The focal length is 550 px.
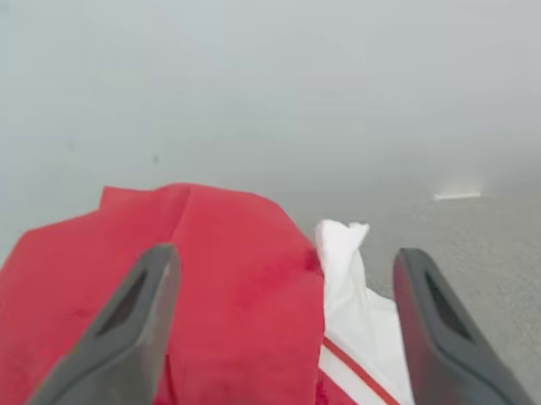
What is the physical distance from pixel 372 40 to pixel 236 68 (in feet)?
0.477

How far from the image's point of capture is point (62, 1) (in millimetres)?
511

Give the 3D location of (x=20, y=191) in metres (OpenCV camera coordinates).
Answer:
(-0.280, -0.012, 0.625)

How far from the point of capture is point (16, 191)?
2.048 ft

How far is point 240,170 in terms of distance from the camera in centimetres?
65.3

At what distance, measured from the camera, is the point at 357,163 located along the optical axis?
2.207ft

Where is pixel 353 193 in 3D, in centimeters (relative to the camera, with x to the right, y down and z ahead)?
(10.7, -1.2, 70.2)

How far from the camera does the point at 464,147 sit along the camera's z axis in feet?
2.231

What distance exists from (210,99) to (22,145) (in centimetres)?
20.4

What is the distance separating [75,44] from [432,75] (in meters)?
0.374

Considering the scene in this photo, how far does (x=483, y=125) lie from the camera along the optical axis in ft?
2.179

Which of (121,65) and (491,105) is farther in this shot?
(491,105)

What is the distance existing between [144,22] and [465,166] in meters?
0.425

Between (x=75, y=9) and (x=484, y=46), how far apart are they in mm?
421

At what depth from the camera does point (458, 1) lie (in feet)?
1.848

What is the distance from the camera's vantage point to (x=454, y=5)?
1.850ft

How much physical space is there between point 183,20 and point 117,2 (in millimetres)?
61

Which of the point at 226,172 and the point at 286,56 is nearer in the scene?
the point at 286,56

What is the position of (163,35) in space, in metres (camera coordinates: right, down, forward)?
(-0.103, -0.163, 0.543)

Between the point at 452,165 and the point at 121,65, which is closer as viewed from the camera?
the point at 121,65

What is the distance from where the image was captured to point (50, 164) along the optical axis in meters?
0.609
